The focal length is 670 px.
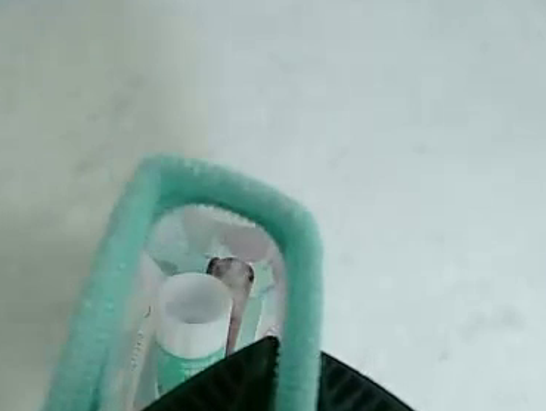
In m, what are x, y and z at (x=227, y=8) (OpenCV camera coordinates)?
(-0.021, -0.094, 0.329)

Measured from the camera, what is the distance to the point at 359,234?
0.326 m

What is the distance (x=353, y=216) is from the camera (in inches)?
12.85

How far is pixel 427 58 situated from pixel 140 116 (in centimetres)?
15.1

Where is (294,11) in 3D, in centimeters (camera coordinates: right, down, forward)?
(1.1, -9.6, 33.9)

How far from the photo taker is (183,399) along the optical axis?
0.362 feet

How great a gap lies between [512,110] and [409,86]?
0.198 feet

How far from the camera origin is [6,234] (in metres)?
0.284

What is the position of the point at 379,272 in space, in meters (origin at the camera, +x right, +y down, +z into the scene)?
(0.052, 0.033, 0.325)

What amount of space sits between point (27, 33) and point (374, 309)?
20.0 cm

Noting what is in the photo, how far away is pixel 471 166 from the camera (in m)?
0.348

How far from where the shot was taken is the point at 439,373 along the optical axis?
0.326 metres

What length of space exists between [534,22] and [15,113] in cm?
27.3

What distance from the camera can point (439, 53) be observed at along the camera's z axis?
35.4 cm

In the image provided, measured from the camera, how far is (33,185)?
11.42 inches

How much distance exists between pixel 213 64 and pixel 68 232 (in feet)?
0.338

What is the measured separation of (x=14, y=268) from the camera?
28.3 centimetres

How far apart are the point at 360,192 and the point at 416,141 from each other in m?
0.042
